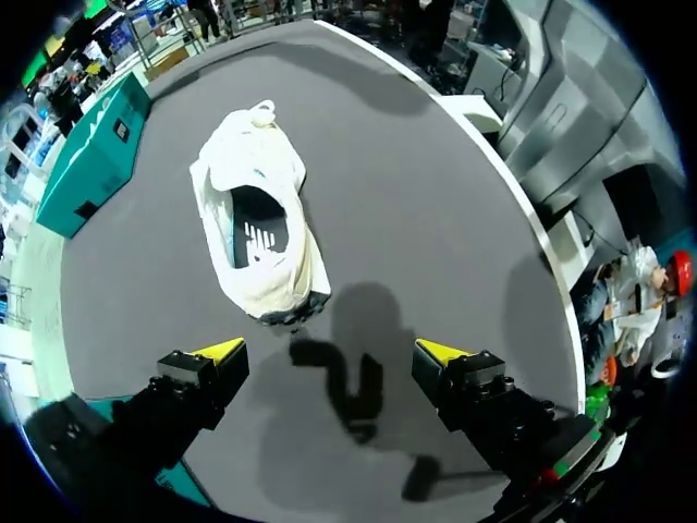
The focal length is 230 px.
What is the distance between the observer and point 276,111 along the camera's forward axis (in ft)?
1.062

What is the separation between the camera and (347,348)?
22.5 cm

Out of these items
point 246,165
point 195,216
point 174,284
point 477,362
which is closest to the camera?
point 477,362

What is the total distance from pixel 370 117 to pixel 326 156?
114 mm

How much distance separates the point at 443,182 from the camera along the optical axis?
283 mm

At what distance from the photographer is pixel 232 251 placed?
202 mm

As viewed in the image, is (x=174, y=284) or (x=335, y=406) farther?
(x=174, y=284)

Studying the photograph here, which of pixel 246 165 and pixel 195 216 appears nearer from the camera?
pixel 246 165

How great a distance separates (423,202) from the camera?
0.273 metres

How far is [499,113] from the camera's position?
665 mm

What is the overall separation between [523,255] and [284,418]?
37.3cm

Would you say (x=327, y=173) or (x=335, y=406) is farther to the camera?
(x=327, y=173)

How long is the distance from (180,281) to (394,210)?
0.938 feet

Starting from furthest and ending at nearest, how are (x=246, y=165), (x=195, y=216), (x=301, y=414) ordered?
(x=195, y=216), (x=301, y=414), (x=246, y=165)

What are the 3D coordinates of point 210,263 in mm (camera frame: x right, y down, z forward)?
(-158, 5, 251)

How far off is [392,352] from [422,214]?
16.6 centimetres

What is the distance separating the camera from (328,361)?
221 millimetres

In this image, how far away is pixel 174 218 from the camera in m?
0.270

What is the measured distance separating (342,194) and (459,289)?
18.0 cm

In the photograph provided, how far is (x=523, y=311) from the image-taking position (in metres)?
0.232

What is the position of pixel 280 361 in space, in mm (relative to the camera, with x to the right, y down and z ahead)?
(-62, 107, 221)

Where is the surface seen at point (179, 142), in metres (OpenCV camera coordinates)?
(-0.303, -0.222, 0.316)

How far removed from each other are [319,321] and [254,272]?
111 mm
